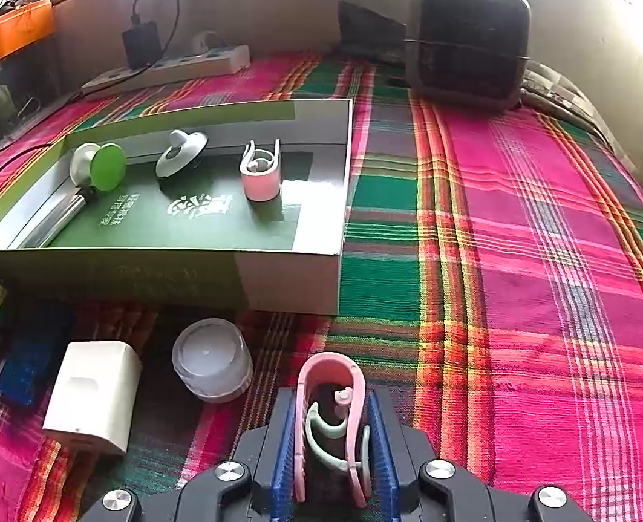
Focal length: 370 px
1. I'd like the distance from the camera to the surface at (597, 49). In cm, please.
37.4 centimetres.
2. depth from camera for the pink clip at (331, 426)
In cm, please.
10.9 centimetres.
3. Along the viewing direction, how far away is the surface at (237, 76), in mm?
419 millimetres.
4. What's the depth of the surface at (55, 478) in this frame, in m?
0.099 metres.
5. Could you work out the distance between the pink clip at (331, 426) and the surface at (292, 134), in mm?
197 millimetres.
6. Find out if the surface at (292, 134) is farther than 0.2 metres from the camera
Yep.
